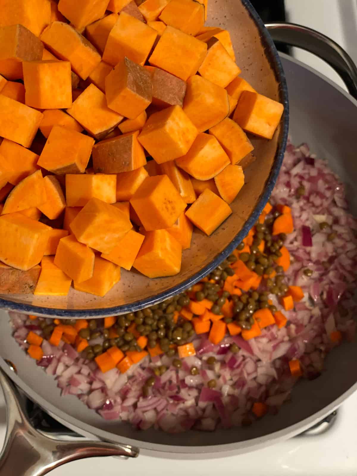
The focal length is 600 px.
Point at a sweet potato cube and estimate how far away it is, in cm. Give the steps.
Position in the image: (100, 225)
Endpoints: (71, 223), (131, 228)
Span in the image = √((131 - 71)² + (228 - 223)²) = 60 px
Physical span ≈ 2.8 cm
Depth = focal length × physical span / span in the image = 600 × 2.8 / 60 = 28.0 cm
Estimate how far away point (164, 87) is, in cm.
29.3
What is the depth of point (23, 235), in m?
0.27
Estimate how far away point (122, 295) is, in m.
0.30
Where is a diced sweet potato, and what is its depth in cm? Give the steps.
Position in the image: (129, 89)
Endpoints: (126, 57), (131, 118)
Span in the image = √((131 - 126)² + (118 - 57)²) = 61 px
Physical span ≈ 2.8 cm
Depth = focal length × physical span / span in the image = 600 × 2.8 / 61 = 27.5 cm
